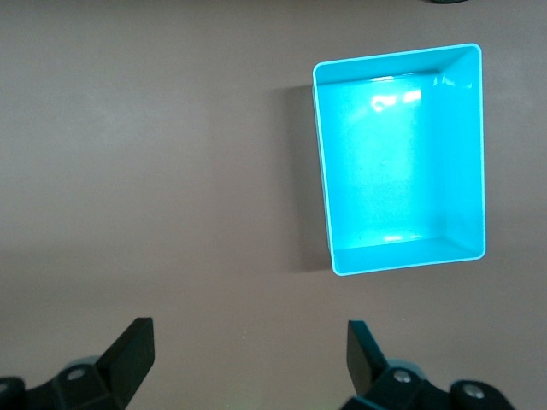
The point at (15, 90) sits 56.9 cm from the camera.
The estimated depth of the point at (34, 324) from the camera is 64.0 cm.
The segment joining the point at (73, 205) and the point at (191, 231) has a length of 22.3 cm.
The point at (20, 186) is at a depth of 59.6 cm.
The direct distance between the point at (15, 90) and the point at (20, 186) works out to 16.9 cm.
